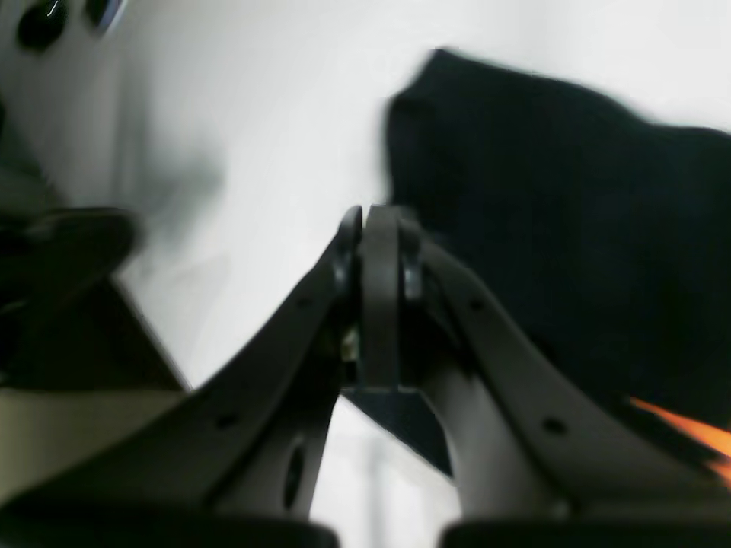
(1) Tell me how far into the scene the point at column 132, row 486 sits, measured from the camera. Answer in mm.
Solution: Around 49mm.
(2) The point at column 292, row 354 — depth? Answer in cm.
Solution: Around 7cm.
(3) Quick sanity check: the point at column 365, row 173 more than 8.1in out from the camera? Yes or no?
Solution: Yes.
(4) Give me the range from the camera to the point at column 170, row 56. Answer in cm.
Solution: Around 46cm.
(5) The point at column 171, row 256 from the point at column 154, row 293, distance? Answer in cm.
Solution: Around 4cm.
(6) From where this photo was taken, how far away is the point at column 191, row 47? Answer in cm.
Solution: Around 44cm.
